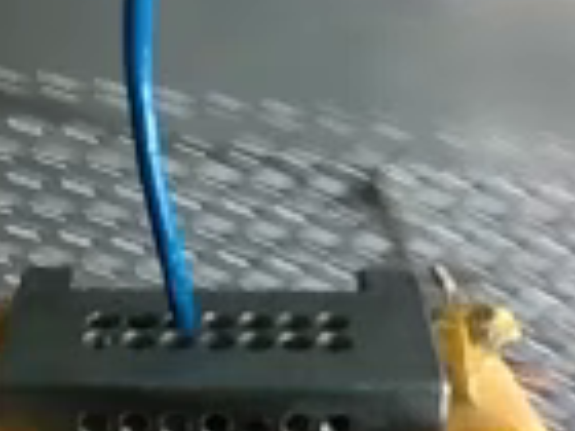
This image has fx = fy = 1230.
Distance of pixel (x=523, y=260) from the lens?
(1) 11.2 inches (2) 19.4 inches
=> 2
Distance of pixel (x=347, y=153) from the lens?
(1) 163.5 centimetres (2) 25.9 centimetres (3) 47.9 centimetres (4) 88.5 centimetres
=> 3
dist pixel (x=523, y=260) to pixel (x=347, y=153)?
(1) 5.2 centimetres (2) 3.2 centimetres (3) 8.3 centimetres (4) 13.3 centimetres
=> 3
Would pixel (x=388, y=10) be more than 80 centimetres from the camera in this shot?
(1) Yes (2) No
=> 2
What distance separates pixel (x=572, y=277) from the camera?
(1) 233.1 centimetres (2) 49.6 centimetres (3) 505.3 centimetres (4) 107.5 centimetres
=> 2
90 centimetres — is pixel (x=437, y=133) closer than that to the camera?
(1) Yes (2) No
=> 1
